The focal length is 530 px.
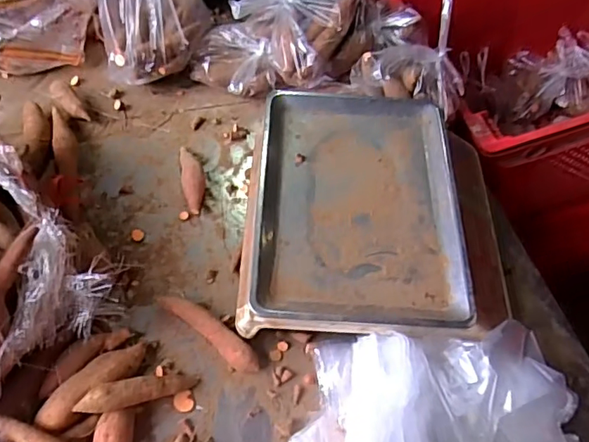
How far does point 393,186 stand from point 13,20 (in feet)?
2.047

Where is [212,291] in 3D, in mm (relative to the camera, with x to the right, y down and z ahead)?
(-104, 89, 673)

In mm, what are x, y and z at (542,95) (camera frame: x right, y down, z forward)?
(509, -257, 1084)

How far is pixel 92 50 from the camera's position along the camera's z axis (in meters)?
0.865

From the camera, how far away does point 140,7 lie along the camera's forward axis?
29.97 inches

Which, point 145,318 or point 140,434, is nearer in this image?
point 140,434

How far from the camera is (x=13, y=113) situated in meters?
0.803

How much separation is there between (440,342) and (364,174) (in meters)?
0.223

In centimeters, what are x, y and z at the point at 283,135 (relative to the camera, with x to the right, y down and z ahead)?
(-1.4, -11.2, 69.1)

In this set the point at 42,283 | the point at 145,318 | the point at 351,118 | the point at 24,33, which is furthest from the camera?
the point at 24,33

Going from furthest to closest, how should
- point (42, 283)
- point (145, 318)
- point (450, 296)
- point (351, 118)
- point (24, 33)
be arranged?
1. point (24, 33)
2. point (351, 118)
3. point (145, 318)
4. point (450, 296)
5. point (42, 283)

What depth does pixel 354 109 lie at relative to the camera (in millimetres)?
718

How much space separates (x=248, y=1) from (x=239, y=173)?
25.1cm

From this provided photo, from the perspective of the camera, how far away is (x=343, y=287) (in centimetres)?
58.3

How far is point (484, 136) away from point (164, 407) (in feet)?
1.880

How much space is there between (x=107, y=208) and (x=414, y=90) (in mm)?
463

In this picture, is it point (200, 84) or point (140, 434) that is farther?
point (200, 84)

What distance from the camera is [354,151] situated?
2.266 feet

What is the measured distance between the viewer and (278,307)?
0.561 meters

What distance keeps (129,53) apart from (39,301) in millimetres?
405

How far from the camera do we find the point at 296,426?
578 millimetres

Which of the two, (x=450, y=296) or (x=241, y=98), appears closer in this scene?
(x=450, y=296)

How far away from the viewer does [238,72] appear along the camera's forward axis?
82.7 centimetres
